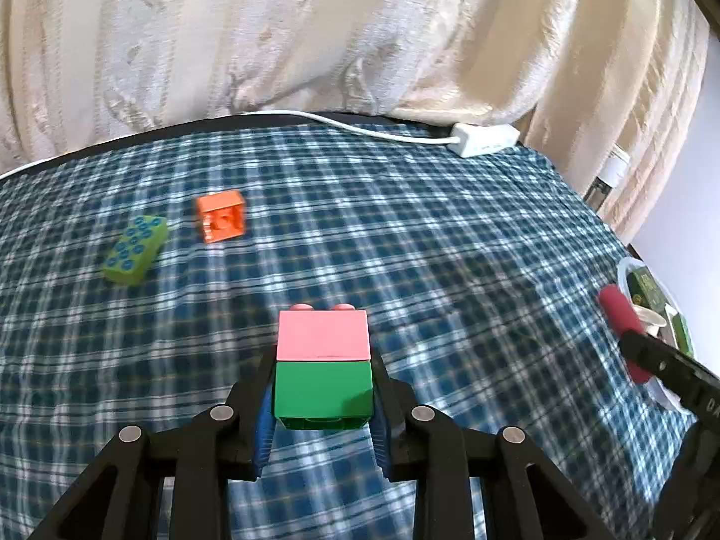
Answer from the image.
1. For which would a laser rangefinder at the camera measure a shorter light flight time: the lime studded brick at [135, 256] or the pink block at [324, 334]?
the pink block
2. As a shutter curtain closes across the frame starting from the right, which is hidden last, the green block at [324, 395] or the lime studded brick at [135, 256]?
the lime studded brick
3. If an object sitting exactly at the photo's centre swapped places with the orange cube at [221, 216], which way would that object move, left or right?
left
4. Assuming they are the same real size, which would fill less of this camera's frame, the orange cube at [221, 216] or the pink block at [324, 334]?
the orange cube
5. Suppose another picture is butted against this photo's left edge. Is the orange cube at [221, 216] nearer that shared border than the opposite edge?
yes
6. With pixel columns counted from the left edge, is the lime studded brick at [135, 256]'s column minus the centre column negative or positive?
negative
